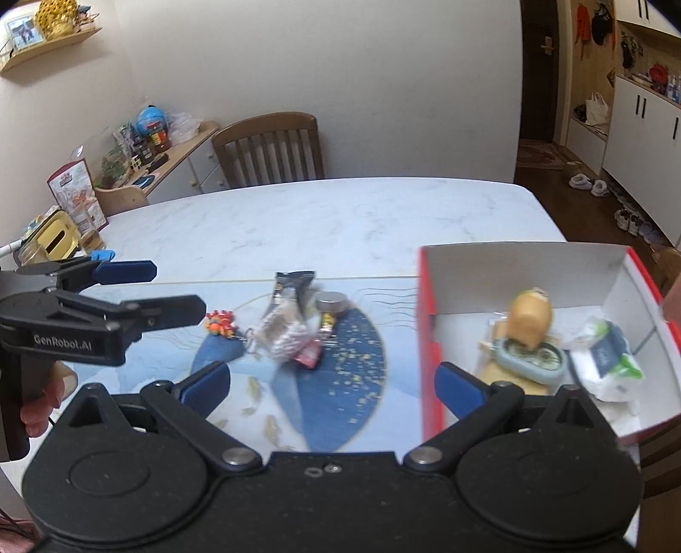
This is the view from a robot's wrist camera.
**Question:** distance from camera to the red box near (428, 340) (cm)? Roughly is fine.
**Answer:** About 25 cm.

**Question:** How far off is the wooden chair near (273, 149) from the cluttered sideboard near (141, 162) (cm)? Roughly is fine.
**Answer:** About 57 cm.

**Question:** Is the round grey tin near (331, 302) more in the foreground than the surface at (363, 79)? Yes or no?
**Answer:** Yes.

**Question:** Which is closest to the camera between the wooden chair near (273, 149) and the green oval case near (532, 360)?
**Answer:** The green oval case.

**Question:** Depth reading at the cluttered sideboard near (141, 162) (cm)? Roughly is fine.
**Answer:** About 102 cm.

